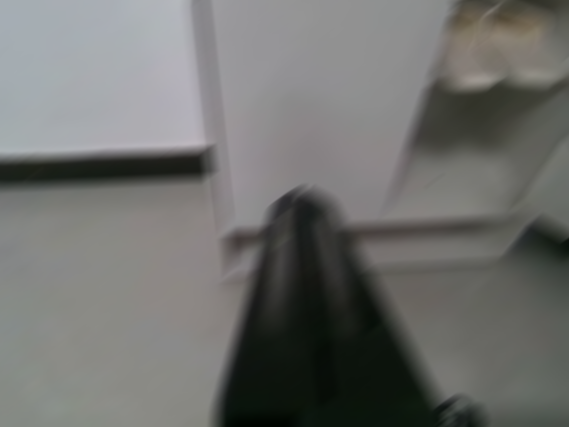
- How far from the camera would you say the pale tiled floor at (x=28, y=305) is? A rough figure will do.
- 29 in
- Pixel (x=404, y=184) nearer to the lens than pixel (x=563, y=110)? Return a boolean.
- false
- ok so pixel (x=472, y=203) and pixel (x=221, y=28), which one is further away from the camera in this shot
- pixel (x=472, y=203)
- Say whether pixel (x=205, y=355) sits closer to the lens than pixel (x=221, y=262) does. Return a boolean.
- true
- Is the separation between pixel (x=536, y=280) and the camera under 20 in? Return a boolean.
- false
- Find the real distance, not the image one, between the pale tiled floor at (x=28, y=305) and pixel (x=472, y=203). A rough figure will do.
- 32 in
